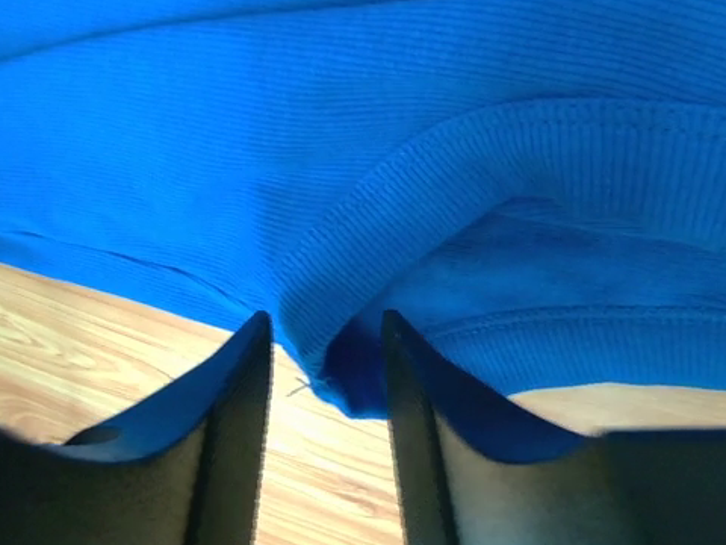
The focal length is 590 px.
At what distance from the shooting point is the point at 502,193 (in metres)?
0.132

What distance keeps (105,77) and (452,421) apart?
5.27 inches

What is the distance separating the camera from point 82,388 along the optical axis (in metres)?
0.256

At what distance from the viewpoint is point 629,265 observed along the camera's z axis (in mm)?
137

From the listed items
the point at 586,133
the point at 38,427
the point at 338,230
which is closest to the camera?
the point at 586,133

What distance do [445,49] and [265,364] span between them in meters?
0.079

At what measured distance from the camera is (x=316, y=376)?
0.163 m

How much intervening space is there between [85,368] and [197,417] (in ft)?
0.631

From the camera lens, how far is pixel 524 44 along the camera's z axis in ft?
0.379

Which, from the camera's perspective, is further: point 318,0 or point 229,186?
point 229,186

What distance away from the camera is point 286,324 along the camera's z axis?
15.5cm

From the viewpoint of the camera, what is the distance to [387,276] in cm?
14.5

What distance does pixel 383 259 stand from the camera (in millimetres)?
143

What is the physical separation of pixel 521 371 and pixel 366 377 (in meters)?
0.042

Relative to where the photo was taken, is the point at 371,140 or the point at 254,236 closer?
the point at 371,140

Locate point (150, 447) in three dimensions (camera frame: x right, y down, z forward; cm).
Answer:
(-2.5, 2.1, 6.8)

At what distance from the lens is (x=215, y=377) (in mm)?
100

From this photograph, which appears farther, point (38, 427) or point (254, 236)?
point (38, 427)

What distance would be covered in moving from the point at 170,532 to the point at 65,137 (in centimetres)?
14.5

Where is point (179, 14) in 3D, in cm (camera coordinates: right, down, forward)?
(-4.8, -6.7, 14.7)

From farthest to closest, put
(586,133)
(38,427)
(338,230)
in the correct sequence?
(38,427) > (338,230) > (586,133)

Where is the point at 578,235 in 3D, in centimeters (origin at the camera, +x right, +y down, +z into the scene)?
(4.9, -0.9, 13.6)

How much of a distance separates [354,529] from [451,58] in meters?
0.181
